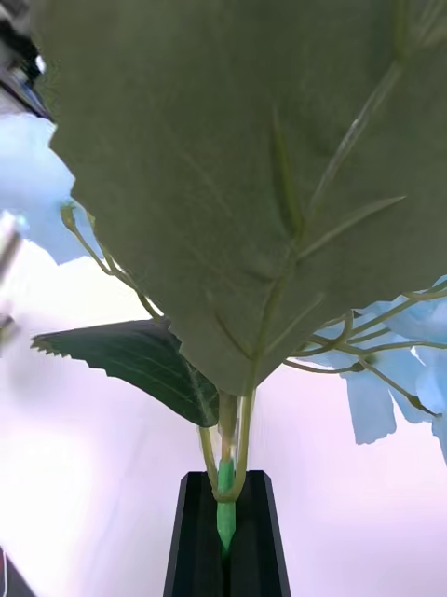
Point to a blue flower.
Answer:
(391,374)

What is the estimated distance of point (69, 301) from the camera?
1.921 ft

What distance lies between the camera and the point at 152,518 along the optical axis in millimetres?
373

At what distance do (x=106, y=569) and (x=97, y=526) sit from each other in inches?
1.70

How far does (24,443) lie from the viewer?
0.525m

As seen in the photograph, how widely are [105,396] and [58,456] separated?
106 mm

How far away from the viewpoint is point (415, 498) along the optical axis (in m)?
0.264

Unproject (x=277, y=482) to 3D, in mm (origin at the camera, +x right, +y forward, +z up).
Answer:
(51, 319, -160)

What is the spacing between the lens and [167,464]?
1.264 feet

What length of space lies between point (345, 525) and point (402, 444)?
77mm

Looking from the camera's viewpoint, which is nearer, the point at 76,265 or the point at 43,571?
the point at 43,571

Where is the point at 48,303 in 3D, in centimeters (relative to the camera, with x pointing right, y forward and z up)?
(-28.7, 61.6, -0.6)

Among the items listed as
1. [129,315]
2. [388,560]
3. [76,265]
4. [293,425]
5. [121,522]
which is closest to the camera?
[388,560]

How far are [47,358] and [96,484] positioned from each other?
22.3 cm

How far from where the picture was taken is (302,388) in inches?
13.24

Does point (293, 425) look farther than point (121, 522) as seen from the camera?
No

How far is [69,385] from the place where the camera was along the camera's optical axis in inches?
20.26

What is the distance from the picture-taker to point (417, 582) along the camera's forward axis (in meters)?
0.248
